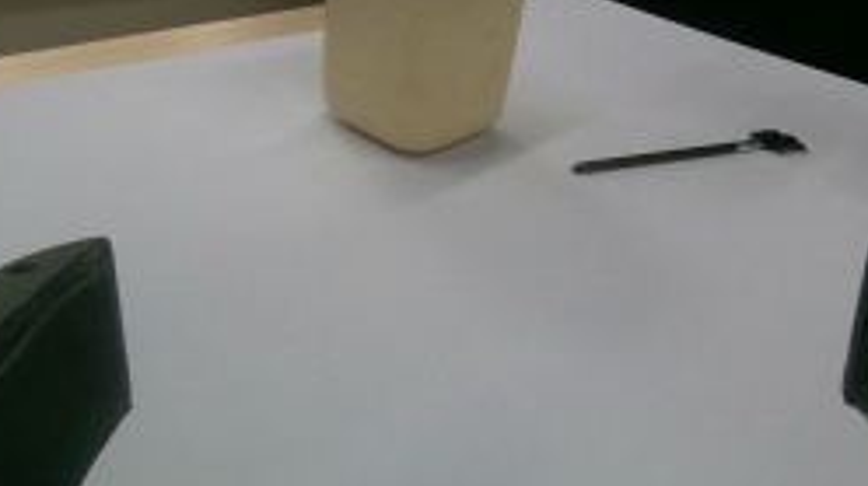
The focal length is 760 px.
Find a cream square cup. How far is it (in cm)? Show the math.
Location: (428, 29)
Endpoints: (328, 23), (517, 33)
Span in the image = sqrt((517 - 328)^2 + (33 - 23)^2) = 189 px
Physical span ≈ 9.6 cm
Depth = focal length * physical span / span in the image = 760 * 9.6 / 189 = 38.6 cm
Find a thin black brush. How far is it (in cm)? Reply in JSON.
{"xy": [691, 155], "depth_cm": 42.9}
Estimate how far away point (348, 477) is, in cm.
21.9
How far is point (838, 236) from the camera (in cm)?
37.2
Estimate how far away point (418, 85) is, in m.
0.368
